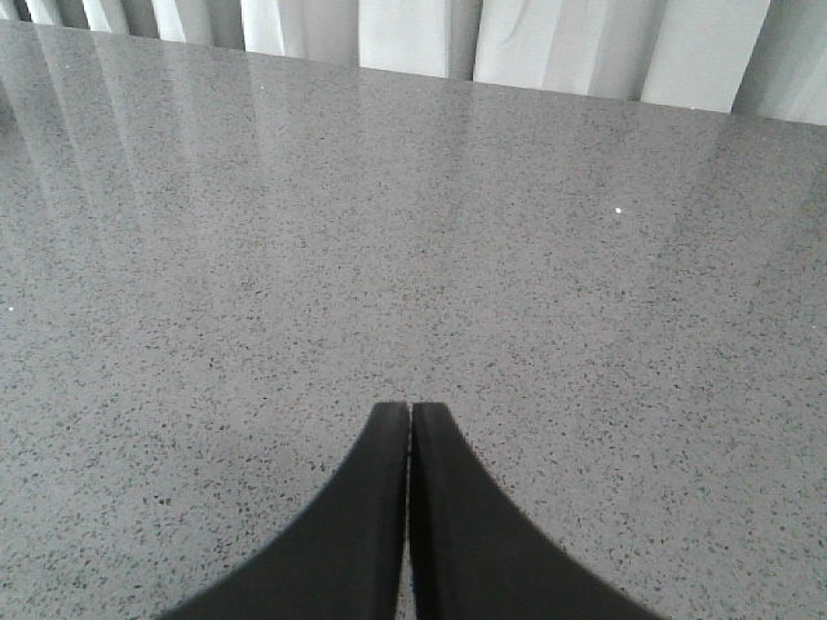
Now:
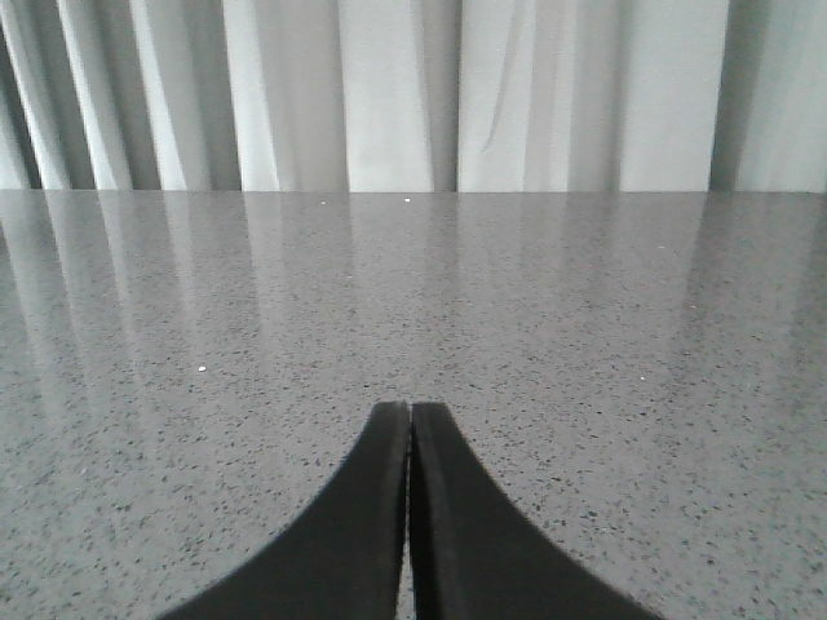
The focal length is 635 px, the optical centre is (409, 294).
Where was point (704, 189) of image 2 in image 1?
[727, 110]
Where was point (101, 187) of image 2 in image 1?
[95, 29]
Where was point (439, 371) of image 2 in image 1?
[432, 364]
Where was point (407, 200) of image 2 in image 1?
[419, 91]
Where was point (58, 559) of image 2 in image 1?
[119, 554]
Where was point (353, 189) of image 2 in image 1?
[363, 63]
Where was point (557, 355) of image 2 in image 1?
[538, 354]
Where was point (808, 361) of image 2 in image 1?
[756, 385]
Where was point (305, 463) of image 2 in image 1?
[312, 467]
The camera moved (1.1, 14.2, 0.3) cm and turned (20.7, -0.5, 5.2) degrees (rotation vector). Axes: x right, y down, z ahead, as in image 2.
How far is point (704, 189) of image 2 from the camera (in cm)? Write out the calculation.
Same point in image 1: (727, 110)
Lens distortion: small
Without the rotation = (727, 110) rotated by (-20.7, 0.5, -5.2) degrees = (713, 317)
Parallax in y = 317 - 189 = 128 px
Pixels from centre = 317 - 294 = 23 px
Depth = (focal length * move down - pixels from centre * move ahead) / parallax = (635 * 14.2 - 23 * 0.3) / 128 = (9017 - 6.9) / 128 = 9010.1 / 128 = 70.4 cm
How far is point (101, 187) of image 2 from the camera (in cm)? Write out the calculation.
Same point in image 1: (95, 29)
Lens distortion: small
Without the rotation = (95, 29) rotated by (-20.7, 0.5, -5.2) degrees = (112, 299)
Parallax in y = 299 - 187 = 112 px
Pixels from centre = 299 - 294 = 5 px
Depth = (focal length * move down - pixels from centre * move ahead) / parallax = (635 * 14.2 - 5 * 0.3) / 112 = (9017 - 1.5) / 112 = 9015.5 / 112 = 80.5 cm
